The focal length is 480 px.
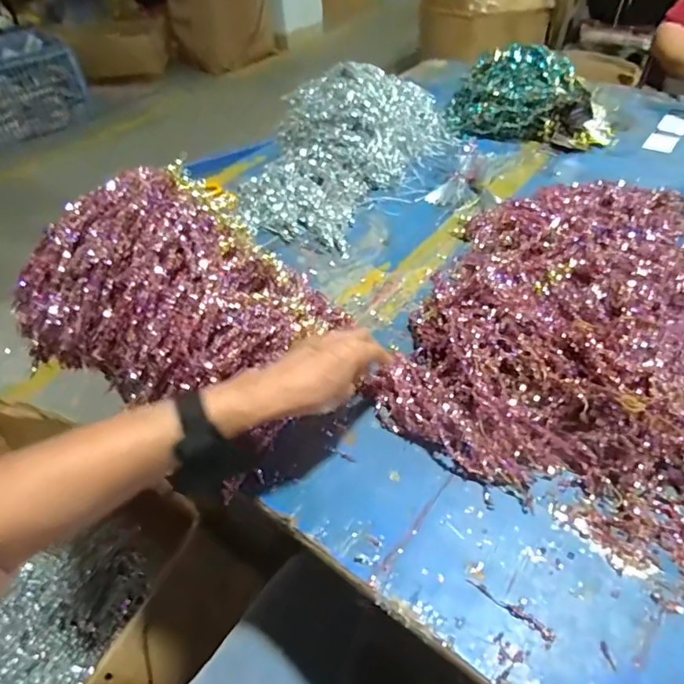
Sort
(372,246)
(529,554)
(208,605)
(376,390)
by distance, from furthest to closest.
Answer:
1. (208,605)
2. (372,246)
3. (376,390)
4. (529,554)

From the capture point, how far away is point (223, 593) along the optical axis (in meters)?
0.81

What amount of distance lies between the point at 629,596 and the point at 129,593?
91.7 cm

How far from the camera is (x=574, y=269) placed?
1.696 feet

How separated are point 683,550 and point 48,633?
99.5 centimetres

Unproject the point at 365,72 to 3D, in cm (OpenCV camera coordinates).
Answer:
(4.2, -48.5, 86.7)

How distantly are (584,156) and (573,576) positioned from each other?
773 mm

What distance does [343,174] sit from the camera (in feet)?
2.63

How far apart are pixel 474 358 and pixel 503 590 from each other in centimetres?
20.2

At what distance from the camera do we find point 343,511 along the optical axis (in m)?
0.43

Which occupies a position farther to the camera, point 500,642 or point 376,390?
point 376,390

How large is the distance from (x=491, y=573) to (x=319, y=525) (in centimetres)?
14.5

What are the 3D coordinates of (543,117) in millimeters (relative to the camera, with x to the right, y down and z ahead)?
(378, -421, 902)

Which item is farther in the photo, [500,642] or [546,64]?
[546,64]

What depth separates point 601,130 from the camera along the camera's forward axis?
2.989 ft

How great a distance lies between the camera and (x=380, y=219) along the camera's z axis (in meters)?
0.77

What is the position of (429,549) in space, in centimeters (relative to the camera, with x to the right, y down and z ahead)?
(7.3, 17.2, 40.0)

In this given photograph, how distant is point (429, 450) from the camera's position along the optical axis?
1.541 ft

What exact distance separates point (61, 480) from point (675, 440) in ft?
1.53

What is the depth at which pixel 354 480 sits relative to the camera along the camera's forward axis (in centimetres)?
44.9

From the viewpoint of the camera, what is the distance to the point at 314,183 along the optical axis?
2.604 feet

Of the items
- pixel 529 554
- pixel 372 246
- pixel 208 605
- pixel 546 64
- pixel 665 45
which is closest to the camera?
pixel 529 554

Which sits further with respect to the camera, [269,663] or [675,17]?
[675,17]
